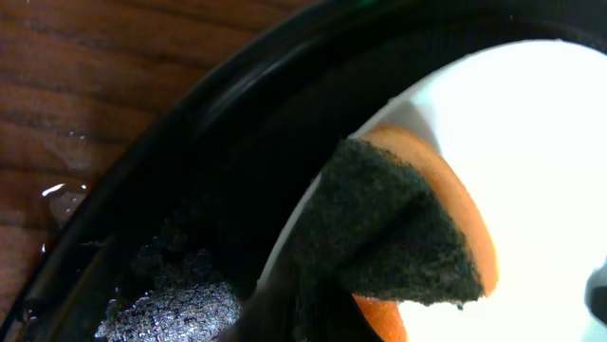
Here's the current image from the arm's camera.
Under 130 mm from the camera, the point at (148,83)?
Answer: yes
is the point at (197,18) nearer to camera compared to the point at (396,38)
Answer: yes
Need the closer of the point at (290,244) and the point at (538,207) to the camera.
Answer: the point at (290,244)
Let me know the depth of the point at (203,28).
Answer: approx. 78 mm
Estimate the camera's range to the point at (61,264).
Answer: approx. 78 mm
